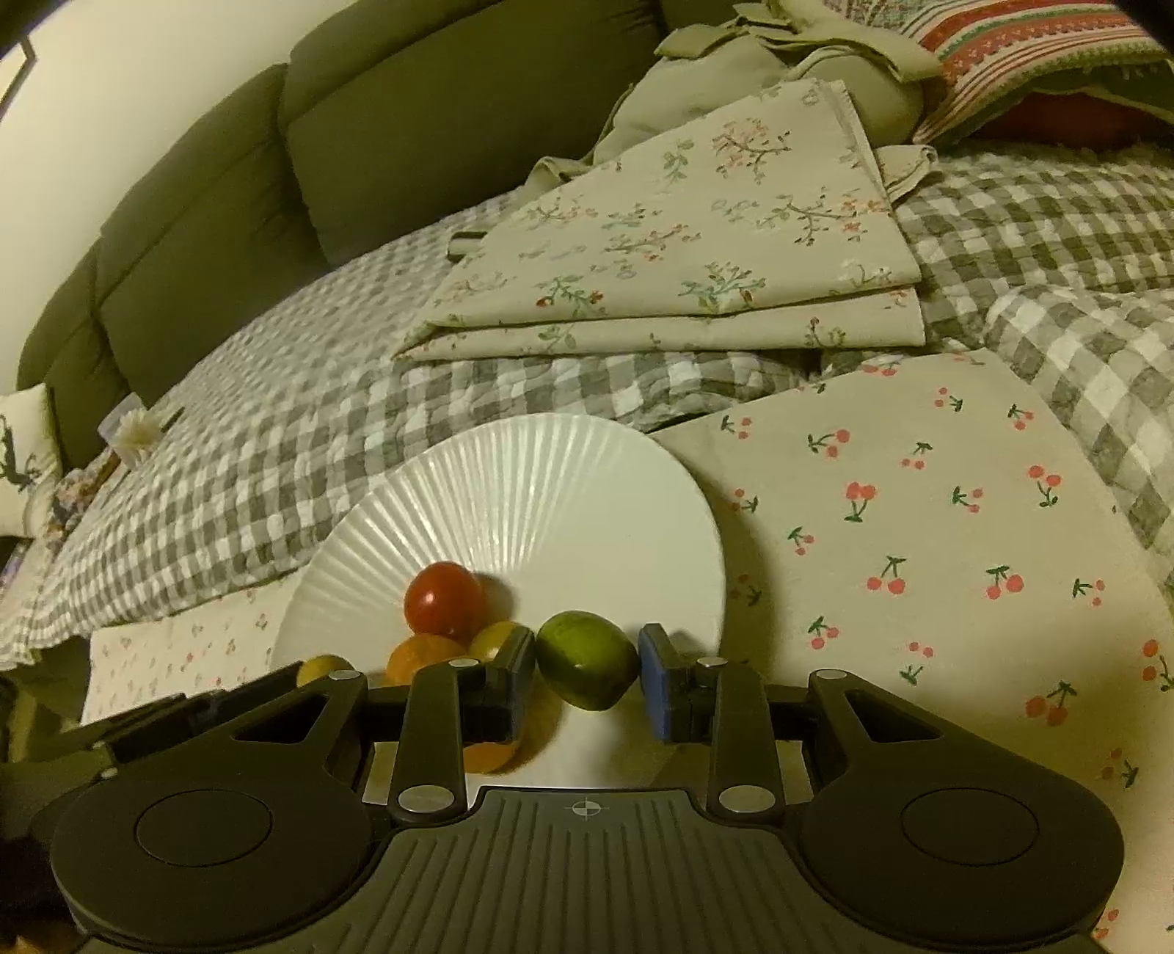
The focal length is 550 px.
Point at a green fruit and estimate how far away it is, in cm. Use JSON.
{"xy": [588, 660], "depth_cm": 12.9}
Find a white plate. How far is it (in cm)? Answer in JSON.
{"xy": [577, 511], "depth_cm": 23.3}
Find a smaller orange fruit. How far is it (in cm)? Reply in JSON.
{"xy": [417, 650], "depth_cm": 20.2}
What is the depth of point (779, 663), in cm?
17.7
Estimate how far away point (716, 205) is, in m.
0.306
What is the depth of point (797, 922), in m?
0.037
